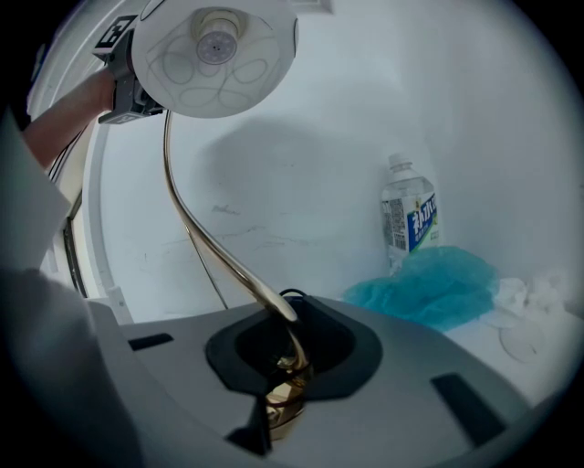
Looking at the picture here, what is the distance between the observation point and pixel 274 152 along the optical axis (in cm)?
18.6

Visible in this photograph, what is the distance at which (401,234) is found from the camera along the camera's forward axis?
0.507 feet

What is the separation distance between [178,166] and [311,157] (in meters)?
0.231

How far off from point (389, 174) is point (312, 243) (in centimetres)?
17.3

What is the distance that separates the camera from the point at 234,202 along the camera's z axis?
0.195 metres

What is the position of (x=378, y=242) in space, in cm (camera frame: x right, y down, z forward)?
(13.5, 1.7, 20.1)

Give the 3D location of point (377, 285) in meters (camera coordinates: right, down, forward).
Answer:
(0.104, 0.067, 0.151)

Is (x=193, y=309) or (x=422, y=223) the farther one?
(x=193, y=309)

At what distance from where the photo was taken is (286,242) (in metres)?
0.200

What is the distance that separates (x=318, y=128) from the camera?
18.3 centimetres

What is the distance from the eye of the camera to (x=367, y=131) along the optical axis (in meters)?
0.182

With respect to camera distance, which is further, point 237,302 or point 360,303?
point 237,302

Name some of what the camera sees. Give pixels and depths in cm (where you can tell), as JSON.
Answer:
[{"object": "bottle", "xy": [408, 218], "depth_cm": 14.3}, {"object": "blue cloth", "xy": [437, 286]}, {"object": "lamp", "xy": [214, 56]}]

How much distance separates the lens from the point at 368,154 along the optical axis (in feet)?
0.616

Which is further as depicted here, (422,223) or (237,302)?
(237,302)

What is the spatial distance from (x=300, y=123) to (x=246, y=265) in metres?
0.236

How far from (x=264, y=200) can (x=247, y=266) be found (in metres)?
0.103

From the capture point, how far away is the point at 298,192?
0.632 ft
